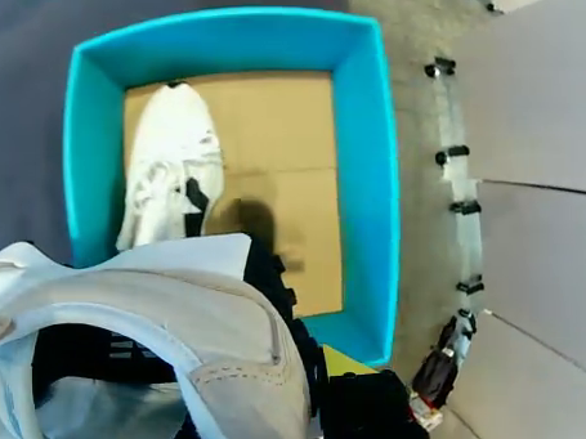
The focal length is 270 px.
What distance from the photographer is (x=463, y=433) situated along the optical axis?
3.768 feet

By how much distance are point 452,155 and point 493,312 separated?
3.190 ft

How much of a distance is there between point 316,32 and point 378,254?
9.64 inches

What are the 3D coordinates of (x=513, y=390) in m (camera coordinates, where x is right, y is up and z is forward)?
(1.273, -0.941, 0.926)

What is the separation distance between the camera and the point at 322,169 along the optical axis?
14.17 inches

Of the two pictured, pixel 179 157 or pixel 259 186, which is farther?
pixel 259 186

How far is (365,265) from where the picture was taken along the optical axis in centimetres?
30.7

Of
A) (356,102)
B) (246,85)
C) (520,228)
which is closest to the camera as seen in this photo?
(356,102)

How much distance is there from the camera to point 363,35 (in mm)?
233

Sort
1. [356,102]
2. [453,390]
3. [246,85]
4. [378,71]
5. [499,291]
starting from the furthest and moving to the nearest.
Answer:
1. [453,390]
2. [499,291]
3. [246,85]
4. [356,102]
5. [378,71]

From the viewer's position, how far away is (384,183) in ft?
0.82

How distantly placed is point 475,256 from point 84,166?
176.5 cm

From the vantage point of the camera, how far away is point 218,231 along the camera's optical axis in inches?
13.49

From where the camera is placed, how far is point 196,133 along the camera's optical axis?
25.3 centimetres

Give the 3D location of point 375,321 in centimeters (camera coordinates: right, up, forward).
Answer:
(9.5, -11.6, 28.6)

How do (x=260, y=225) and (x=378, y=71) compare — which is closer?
(x=378, y=71)

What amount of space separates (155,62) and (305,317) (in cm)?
39.5

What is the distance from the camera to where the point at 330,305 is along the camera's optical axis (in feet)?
1.27

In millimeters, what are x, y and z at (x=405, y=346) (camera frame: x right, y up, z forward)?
(672, -750, 1394)

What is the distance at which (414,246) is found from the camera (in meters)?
1.29

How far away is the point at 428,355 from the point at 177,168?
183.8 cm

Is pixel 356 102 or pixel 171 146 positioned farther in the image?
pixel 356 102

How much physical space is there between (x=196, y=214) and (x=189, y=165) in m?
0.05
